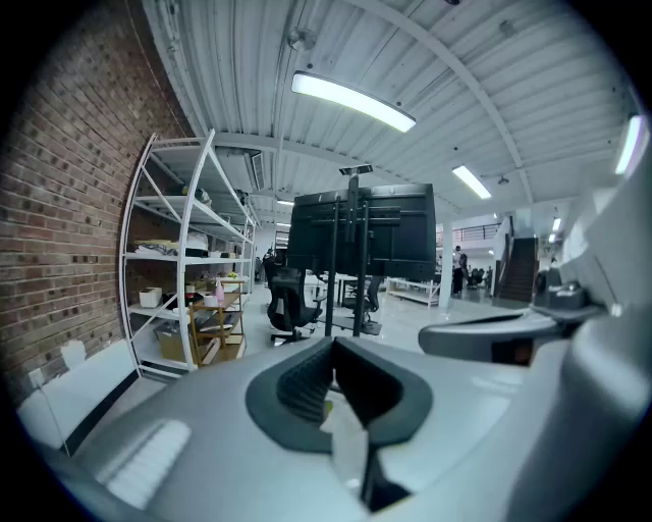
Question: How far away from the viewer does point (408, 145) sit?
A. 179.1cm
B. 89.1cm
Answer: A

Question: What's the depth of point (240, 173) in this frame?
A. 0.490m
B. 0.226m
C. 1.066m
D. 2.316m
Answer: D

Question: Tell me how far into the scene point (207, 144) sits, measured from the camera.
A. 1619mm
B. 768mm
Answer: B

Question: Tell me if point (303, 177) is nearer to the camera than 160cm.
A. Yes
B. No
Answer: B

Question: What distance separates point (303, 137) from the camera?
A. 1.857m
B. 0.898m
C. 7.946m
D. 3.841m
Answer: A

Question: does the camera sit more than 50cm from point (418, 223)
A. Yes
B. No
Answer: A

